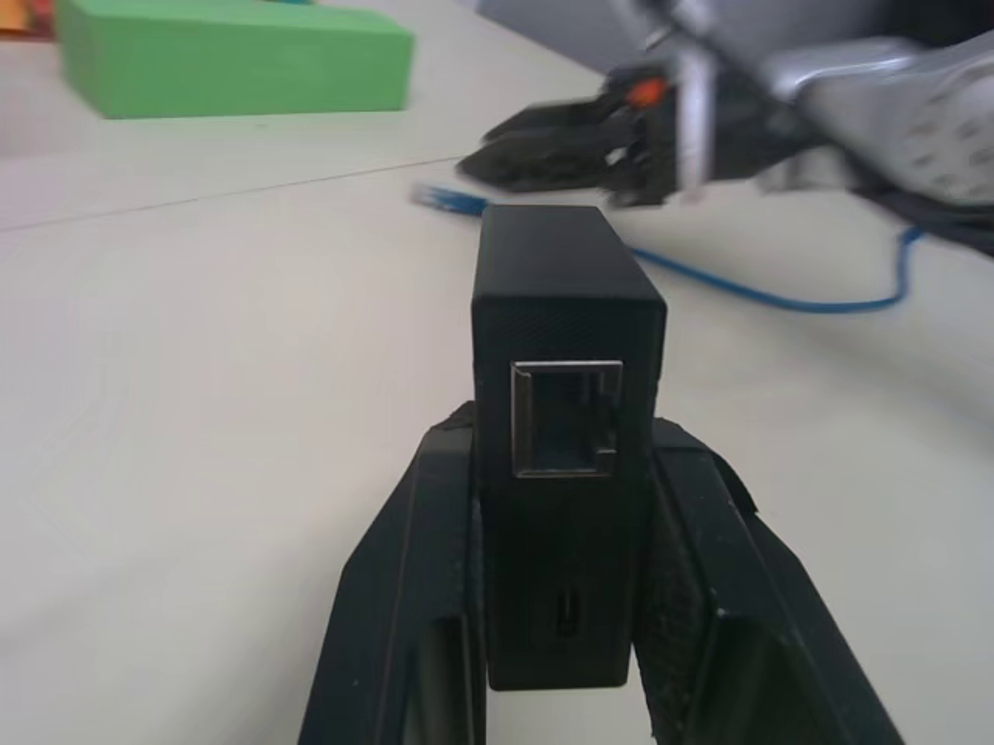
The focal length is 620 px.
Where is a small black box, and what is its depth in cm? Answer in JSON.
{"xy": [569, 388], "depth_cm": 6.7}
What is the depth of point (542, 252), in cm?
7.9
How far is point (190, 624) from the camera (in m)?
0.14
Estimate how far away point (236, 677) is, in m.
0.14
